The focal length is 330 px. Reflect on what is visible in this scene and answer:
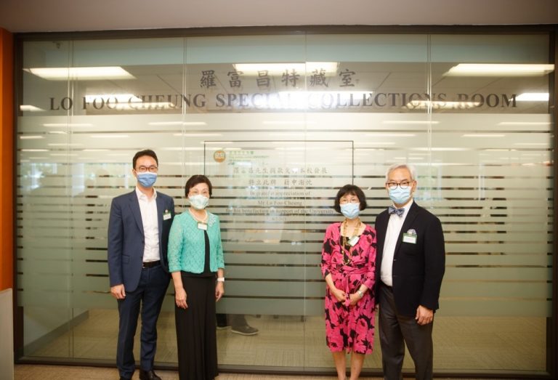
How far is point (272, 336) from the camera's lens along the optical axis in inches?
129

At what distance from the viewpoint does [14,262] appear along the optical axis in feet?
11.1

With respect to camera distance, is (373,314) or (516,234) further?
(516,234)

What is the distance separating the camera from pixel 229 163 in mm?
3256

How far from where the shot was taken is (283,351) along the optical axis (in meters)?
3.28

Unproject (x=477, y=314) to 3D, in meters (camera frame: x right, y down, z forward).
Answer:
(1.90, 1.19, 3.17)

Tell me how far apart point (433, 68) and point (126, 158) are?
315 centimetres

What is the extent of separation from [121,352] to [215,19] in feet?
10.0

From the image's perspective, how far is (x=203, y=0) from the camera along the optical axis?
2.80m

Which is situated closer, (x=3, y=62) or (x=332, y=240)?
(x=332, y=240)

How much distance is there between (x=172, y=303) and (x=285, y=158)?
71.5 inches

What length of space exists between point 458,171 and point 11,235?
4.48 metres

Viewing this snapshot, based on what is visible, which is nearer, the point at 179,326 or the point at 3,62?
the point at 179,326

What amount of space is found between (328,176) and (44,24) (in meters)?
3.13

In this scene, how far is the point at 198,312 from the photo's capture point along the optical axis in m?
2.64

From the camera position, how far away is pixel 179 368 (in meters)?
2.63

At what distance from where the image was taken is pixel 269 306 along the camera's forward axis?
10.7 ft

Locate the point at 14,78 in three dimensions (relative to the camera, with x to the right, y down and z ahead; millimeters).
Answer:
(-2706, -1143, 3396)

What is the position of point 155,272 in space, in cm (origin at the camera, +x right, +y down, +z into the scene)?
(-104, 70, 281)

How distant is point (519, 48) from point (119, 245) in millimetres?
4122

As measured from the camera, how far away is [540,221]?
10.4 feet
